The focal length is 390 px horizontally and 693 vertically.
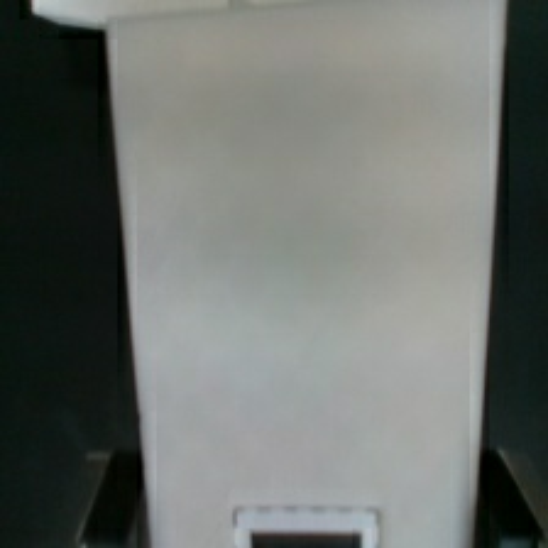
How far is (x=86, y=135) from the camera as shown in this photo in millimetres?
219

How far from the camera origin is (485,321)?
25.9 centimetres

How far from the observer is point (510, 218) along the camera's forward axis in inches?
9.96

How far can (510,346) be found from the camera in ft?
0.87

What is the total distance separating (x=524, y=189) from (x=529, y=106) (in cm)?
3.0

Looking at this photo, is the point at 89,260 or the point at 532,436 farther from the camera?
the point at 532,436

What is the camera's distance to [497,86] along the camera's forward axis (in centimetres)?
24.0

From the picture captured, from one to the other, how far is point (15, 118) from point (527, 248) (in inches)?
12.43

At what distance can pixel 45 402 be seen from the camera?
0.24 metres

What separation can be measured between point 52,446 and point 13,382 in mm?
32

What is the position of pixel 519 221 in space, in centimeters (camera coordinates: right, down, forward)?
(15.8, -1.8, 25.4)

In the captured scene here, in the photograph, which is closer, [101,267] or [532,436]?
[101,267]

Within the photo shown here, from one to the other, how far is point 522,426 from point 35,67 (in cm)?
33.7

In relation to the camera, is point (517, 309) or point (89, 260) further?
point (517, 309)

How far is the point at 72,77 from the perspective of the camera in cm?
21.4

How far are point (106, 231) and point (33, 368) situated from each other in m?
0.07

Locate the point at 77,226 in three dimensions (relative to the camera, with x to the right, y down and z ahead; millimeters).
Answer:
(-117, -14, 226)

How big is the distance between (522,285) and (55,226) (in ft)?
0.97

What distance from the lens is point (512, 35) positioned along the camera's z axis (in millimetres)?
237

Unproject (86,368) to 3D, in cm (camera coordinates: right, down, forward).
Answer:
(-11.7, 3.4, 23.8)

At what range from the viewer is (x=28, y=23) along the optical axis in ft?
0.68
